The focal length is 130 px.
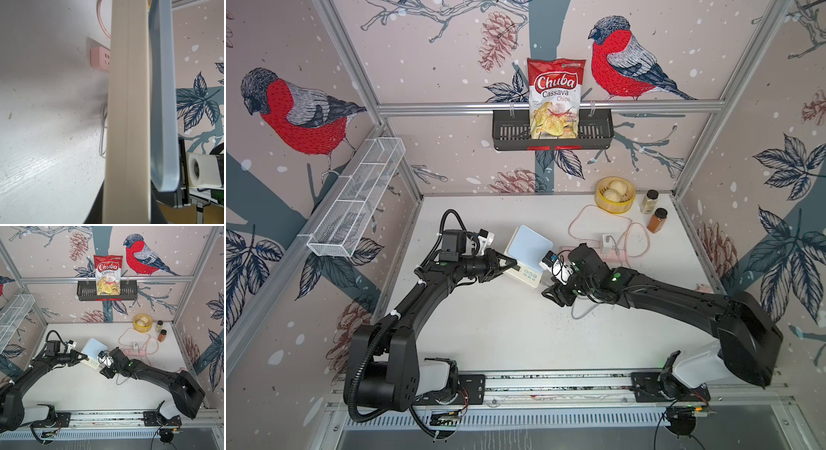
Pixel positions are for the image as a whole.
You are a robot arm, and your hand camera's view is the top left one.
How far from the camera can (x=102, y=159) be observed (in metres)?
0.36

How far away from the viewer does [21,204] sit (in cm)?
19.4

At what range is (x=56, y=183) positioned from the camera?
24.0cm

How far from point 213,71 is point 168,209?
35.47 inches

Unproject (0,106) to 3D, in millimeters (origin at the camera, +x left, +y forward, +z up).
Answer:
(136, 168, 6)

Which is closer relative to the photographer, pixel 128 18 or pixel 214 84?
pixel 128 18

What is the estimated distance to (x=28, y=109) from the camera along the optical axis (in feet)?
0.64

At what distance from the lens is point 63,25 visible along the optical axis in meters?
0.23

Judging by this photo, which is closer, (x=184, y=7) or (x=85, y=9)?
(x=85, y=9)

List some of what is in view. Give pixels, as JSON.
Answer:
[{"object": "scale", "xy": [128, 116]}]

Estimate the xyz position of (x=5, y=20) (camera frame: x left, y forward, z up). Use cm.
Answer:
(13.1, 16.5, 10.7)

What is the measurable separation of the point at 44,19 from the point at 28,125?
15.7 centimetres

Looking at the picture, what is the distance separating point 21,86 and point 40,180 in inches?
5.48

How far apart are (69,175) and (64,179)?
13 mm

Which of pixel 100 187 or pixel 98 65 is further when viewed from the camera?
pixel 98 65

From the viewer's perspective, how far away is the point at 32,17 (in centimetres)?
19.0

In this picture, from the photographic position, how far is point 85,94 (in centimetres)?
28.8

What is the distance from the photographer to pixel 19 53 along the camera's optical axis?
0.591ft
